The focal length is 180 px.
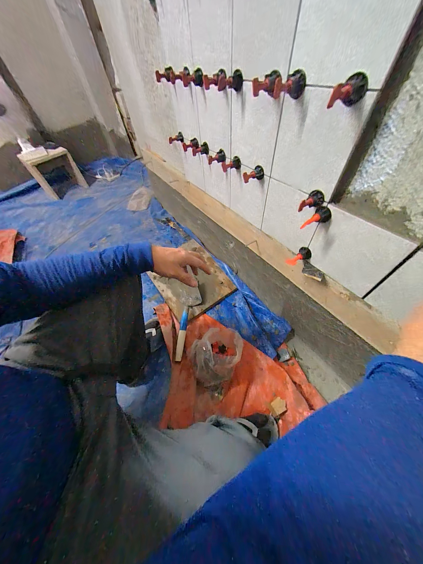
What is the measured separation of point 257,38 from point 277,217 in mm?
382

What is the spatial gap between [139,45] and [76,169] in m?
1.290

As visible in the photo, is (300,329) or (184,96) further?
(300,329)

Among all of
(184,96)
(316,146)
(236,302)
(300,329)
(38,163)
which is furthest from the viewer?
(38,163)

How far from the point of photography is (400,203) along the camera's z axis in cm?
28.5

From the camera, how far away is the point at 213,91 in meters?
0.442

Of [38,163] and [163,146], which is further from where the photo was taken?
[38,163]

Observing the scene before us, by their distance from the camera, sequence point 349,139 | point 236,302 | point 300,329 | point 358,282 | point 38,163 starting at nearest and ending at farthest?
point 349,139 → point 358,282 → point 300,329 → point 236,302 → point 38,163

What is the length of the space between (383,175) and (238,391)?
0.679 metres

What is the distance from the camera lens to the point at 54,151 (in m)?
1.480

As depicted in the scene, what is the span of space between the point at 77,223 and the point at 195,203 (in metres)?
1.319

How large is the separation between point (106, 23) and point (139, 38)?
318 millimetres

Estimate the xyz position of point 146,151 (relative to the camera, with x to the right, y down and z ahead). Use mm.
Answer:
(-384, -772, 1094)

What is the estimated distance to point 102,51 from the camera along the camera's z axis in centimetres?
137.4

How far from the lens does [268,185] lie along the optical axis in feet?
1.494

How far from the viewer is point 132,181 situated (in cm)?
178.2

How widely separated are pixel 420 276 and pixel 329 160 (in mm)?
244

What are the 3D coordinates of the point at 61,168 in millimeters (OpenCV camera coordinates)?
(-1280, -970, 1570)

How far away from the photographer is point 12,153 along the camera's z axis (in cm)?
145.7

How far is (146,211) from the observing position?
140.1 cm

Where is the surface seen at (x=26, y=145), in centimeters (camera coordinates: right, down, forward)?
(-143.1, -105.5, 142.5)

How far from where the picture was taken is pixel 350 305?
1.401 ft
